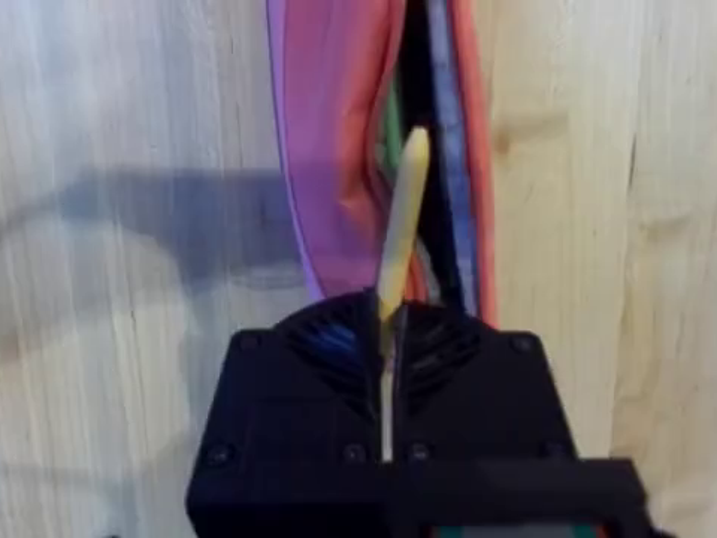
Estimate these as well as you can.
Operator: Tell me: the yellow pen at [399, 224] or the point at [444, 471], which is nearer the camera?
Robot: the point at [444, 471]
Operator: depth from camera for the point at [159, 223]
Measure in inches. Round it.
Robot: 10 in
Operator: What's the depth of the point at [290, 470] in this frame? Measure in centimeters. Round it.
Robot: 10 cm
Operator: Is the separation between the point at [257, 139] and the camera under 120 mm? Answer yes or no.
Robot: no
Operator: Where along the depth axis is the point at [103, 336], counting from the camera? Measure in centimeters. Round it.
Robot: 26 cm
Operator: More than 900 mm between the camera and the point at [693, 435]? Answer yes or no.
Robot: no
